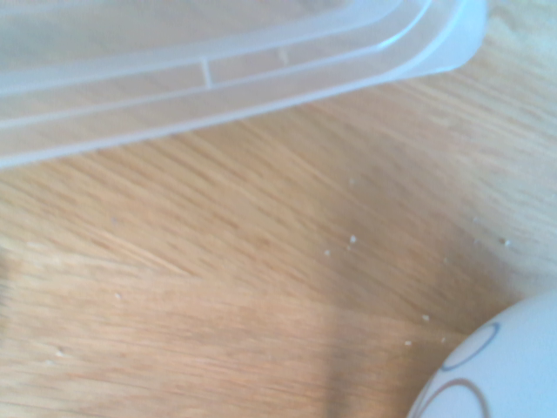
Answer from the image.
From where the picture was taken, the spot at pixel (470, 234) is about 16.4 cm away.
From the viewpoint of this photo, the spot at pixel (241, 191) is 14.2 cm away.
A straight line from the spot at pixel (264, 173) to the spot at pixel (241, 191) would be 0.8 cm long.
